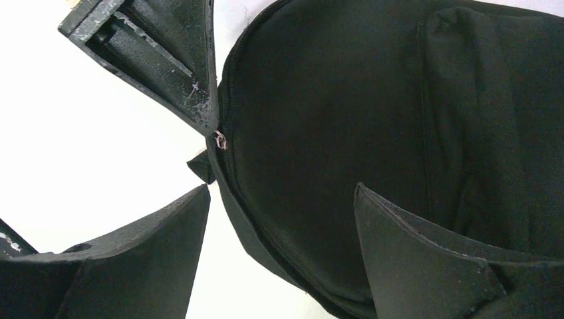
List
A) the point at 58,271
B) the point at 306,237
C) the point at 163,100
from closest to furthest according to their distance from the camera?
the point at 58,271
the point at 163,100
the point at 306,237

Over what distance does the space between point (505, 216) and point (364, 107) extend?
0.14 meters

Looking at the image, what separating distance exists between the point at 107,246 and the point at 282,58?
218mm

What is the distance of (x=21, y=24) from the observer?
1.040ft

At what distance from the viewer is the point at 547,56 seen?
0.25 m

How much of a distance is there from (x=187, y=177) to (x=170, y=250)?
19.8cm

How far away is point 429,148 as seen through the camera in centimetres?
25.4

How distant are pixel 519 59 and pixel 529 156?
0.293ft

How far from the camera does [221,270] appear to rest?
0.26m

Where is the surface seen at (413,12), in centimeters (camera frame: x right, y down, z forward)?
(13.4, -15.3, 29.6)

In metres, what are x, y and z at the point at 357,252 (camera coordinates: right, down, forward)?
(0.056, 0.071, 0.220)

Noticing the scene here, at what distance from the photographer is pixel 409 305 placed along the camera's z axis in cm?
8.6

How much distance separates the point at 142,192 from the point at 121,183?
23 mm

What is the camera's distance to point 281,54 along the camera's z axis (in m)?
0.26

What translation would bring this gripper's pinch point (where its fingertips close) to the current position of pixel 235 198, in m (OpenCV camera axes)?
(-0.033, 0.010, 0.053)

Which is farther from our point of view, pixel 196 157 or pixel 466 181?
pixel 196 157

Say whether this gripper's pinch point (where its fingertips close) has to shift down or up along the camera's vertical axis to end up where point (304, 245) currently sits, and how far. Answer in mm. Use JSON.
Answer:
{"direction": "down", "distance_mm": 45}

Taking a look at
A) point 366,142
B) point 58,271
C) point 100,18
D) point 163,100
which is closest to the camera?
point 58,271

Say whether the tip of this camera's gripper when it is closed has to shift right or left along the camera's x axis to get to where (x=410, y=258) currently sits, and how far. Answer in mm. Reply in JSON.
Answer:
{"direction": "right", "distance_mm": 39}

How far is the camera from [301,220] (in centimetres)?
21.6

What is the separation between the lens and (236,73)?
0.24 metres

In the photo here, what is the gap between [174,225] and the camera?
0.333ft

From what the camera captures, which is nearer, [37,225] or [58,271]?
[58,271]

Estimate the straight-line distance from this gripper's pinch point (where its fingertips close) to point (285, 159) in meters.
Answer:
0.09

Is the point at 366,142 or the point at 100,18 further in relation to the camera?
the point at 366,142

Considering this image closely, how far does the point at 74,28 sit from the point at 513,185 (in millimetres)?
285

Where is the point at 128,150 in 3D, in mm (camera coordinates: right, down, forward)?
(-158, -9, 288)
